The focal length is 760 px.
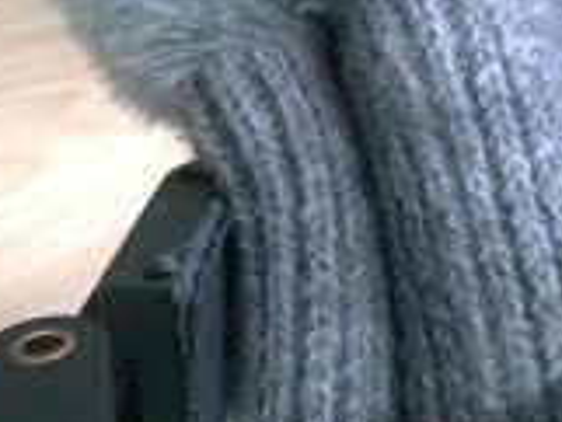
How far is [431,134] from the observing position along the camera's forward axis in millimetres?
78

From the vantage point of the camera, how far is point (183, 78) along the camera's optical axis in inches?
3.39

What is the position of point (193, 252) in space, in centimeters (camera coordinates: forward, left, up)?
(7.6, 0.8, -0.4)

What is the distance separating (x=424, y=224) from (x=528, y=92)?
0.059 ft

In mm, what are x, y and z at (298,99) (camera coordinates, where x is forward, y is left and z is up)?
(84, -2, 13)

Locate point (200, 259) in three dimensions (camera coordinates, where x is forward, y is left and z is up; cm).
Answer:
(7.7, 0.8, -0.5)

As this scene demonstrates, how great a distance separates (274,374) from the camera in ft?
0.264

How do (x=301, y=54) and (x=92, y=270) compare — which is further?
(x=92, y=270)

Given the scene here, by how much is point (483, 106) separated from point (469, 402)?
3.1 cm

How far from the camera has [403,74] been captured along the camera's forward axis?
78mm

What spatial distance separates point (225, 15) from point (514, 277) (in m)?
0.043

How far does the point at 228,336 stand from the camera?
84 mm

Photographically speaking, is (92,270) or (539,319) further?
(92,270)

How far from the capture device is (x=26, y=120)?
29.1cm

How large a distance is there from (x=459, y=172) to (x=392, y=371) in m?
0.023

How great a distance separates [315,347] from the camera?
0.081 metres

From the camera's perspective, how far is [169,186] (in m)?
0.090

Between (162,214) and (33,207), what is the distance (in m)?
0.205

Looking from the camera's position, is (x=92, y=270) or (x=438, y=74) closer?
(x=438, y=74)

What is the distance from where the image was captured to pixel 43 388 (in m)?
0.063
